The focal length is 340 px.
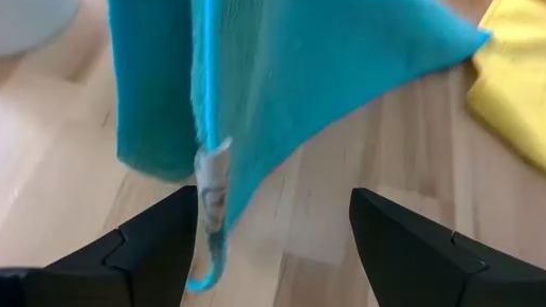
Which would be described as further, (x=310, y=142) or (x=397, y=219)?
(x=310, y=142)

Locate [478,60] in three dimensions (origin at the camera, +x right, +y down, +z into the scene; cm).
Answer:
(13.8, -6.3, 23.7)

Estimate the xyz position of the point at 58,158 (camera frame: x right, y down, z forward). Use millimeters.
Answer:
(-114, 3, 174)

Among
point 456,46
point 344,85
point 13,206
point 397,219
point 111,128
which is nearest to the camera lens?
point 397,219

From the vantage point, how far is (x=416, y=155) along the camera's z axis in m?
0.207

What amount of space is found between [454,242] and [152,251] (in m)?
0.060

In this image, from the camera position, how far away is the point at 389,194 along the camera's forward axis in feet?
0.634

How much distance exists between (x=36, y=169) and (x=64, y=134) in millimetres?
23

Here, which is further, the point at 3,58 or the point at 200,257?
the point at 3,58

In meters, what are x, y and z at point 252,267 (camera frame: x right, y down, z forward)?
(-0.010, 0.055, 0.166)

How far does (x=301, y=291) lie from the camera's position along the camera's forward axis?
6.46 inches

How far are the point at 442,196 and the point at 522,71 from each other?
4.68 inches

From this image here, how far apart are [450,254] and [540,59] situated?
0.259 meters

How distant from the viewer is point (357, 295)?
0.167m

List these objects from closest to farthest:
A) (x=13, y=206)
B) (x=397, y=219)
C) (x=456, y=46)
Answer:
(x=397, y=219) → (x=13, y=206) → (x=456, y=46)

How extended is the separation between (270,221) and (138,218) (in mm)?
105

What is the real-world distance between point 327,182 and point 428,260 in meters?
0.120

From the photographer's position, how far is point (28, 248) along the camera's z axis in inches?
6.03

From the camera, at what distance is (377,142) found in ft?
0.680

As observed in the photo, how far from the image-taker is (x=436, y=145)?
0.696ft

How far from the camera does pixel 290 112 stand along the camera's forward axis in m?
0.187

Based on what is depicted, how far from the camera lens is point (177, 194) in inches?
3.74

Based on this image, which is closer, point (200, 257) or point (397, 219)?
point (397, 219)
